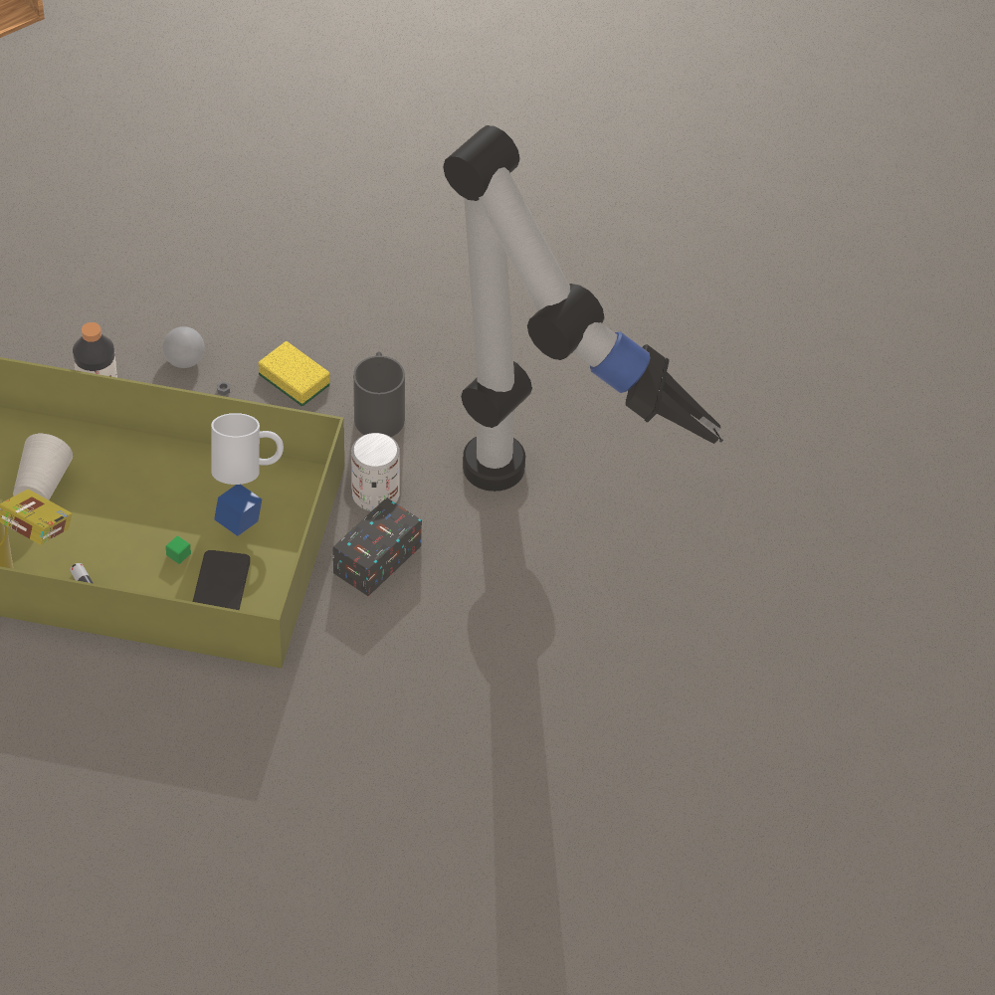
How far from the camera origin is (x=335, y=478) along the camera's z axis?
4.75 metres

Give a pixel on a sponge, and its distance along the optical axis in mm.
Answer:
[294,373], 4899 mm

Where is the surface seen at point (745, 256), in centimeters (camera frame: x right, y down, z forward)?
(41.5, -40.4, 513.0)

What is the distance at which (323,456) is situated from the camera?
4.80 meters

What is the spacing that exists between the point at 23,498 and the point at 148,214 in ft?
2.40

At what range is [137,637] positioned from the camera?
4.59 meters

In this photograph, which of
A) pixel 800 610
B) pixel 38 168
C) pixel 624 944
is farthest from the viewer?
pixel 38 168

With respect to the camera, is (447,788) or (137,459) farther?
(137,459)

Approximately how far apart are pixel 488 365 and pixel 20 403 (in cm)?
78.7

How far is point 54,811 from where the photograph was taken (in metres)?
4.40

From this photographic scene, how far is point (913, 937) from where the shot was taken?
4.30m

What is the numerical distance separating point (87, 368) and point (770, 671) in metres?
1.17

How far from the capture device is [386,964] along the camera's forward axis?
4257 mm

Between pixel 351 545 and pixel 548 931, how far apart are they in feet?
2.29

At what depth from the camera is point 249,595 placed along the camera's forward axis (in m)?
4.65

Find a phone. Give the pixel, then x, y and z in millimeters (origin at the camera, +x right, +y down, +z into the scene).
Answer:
(222,579), at (-418, 125, 4660)

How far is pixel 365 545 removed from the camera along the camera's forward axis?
15.217 ft

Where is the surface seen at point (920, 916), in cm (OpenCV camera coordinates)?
(59.7, 59.2, 432.7)
